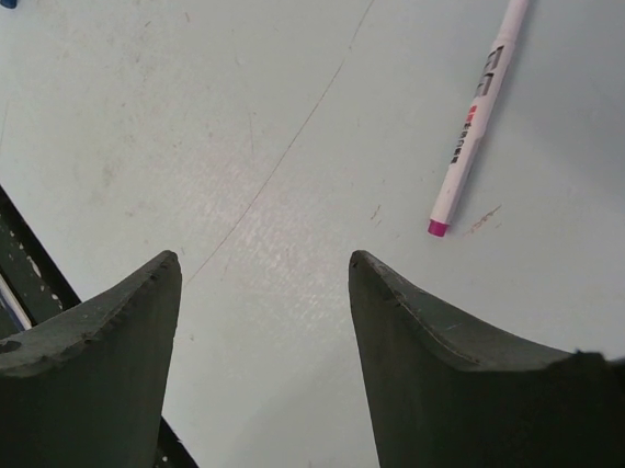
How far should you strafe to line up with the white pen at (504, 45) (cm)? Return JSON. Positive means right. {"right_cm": 11.6}
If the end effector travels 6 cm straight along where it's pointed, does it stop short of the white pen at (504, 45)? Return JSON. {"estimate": true}
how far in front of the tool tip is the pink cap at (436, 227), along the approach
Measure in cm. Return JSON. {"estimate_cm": 6.5}
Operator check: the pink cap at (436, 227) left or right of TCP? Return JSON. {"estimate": "right"}
